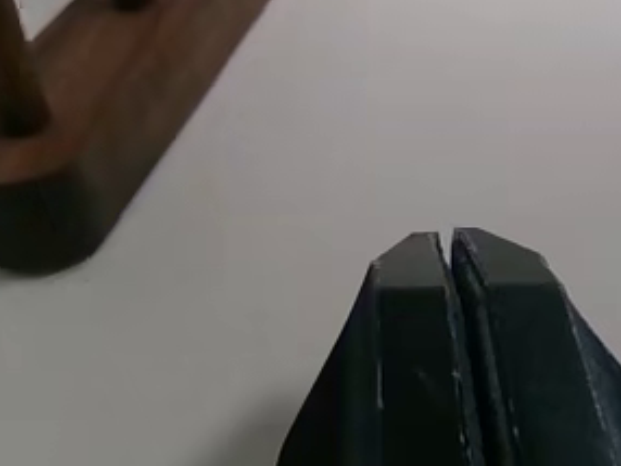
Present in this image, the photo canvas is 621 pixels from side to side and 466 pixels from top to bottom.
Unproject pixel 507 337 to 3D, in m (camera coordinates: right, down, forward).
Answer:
(0.017, 0.009, 0.073)

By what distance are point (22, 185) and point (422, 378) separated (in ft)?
0.249

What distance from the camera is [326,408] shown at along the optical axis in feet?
0.232

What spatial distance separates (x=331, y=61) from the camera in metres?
0.172

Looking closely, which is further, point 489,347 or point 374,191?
point 374,191

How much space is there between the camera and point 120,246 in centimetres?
13.9

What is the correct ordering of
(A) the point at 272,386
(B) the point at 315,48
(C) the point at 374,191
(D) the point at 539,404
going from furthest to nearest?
(B) the point at 315,48 → (C) the point at 374,191 → (A) the point at 272,386 → (D) the point at 539,404

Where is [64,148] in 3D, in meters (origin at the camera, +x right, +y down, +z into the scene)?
(-0.036, -0.013, 0.127)

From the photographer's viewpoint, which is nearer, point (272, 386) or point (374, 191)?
point (272, 386)

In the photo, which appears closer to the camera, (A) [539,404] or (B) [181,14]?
(A) [539,404]

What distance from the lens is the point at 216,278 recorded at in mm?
133

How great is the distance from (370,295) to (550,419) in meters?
0.021

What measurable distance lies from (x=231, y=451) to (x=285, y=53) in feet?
0.298

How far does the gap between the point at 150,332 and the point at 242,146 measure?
43 mm

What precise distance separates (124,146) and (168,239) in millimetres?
17

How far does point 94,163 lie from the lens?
13.1 cm

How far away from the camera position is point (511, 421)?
6.6 cm

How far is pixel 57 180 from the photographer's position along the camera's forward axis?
0.126m

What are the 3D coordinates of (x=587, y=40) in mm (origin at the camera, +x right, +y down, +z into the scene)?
(58, -41, 174)

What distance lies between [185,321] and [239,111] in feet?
0.164

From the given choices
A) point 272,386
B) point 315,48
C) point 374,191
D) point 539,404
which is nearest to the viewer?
point 539,404

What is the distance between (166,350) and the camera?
0.124 metres

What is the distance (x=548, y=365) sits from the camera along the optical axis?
70 mm
